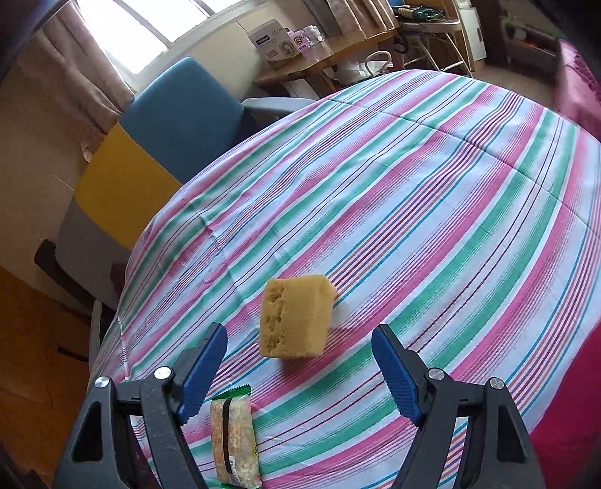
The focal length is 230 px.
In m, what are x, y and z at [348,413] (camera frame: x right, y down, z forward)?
(0.038, 0.116, 0.148)

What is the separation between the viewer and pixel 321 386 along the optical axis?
0.171 meters

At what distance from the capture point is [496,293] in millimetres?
127

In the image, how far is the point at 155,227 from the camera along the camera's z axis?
0.382 metres

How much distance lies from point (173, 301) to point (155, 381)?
1.042ft

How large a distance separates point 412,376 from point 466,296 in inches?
4.43

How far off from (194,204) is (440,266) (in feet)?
1.273

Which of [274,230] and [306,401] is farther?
[274,230]

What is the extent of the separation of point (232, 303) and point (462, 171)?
0.302 meters

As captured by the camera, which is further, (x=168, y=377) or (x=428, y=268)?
(x=428, y=268)

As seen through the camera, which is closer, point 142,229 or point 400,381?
point 400,381

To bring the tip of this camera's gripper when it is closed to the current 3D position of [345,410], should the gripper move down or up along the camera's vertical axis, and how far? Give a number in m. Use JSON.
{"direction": "down", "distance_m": 0.078}

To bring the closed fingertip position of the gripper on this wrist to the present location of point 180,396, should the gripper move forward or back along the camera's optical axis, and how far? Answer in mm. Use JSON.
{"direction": "back", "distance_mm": 67}

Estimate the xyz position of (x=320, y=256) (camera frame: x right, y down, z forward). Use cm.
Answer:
(2.2, -0.6, 23.3)

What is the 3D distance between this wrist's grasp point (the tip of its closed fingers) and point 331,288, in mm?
72

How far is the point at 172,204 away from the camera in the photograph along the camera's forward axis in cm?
38.7

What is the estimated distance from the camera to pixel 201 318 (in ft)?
0.941

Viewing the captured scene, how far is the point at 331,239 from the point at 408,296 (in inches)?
3.93

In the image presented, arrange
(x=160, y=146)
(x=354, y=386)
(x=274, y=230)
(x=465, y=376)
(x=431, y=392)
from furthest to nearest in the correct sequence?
(x=160, y=146) → (x=274, y=230) → (x=354, y=386) → (x=465, y=376) → (x=431, y=392)

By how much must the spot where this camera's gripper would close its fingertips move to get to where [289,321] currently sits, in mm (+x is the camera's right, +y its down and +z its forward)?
(-8, 10, 50)

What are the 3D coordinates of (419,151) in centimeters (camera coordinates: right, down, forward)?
(14.5, -13.4, 22.5)

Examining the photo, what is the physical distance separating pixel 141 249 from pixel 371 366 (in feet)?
1.611

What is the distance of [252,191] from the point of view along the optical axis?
0.350 meters

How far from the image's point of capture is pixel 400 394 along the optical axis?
0.241ft

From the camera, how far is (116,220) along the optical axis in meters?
0.721

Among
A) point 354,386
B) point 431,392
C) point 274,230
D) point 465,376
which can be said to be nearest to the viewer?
point 431,392

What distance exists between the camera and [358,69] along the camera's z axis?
61.1 centimetres
